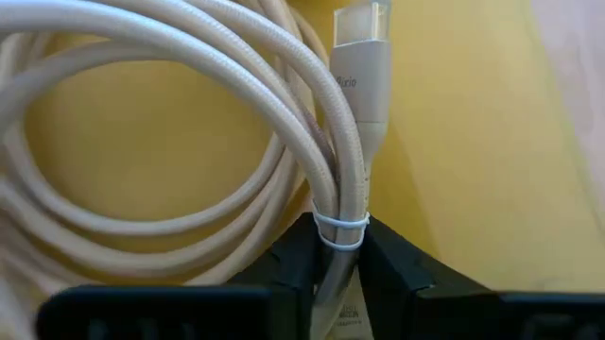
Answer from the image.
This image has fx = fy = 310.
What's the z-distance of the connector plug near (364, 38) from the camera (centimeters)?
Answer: 8.8
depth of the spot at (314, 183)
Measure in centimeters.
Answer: 8.6
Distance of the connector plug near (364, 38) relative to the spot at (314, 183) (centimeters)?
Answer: 4.5
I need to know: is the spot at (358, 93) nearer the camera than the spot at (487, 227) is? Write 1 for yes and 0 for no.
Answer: 1
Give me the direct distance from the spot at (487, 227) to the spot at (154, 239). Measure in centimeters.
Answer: 13.6
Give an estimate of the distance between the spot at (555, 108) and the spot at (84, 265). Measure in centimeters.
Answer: 20.4
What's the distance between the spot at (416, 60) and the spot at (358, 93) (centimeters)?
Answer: 5.6
